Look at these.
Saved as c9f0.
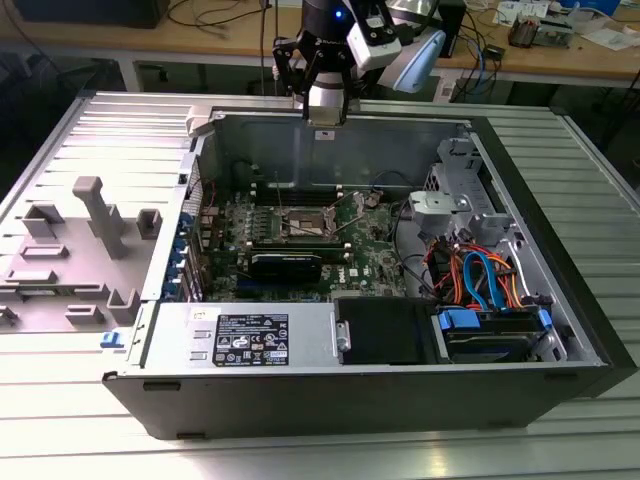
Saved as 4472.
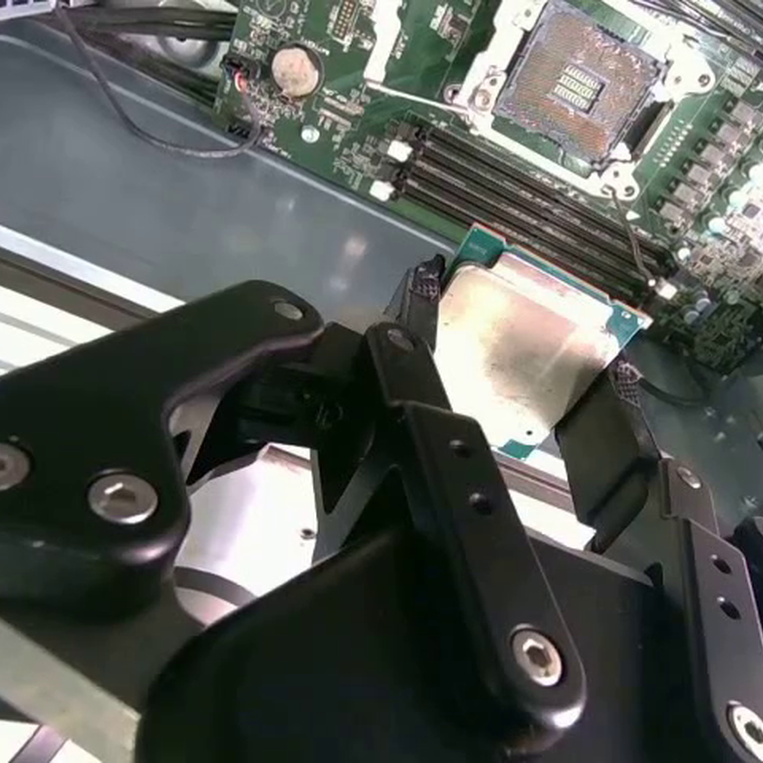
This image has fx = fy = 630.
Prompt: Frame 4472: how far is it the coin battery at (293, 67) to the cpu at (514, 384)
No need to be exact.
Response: ~197 mm.

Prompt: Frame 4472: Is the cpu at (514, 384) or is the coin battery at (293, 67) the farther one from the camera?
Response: The coin battery.

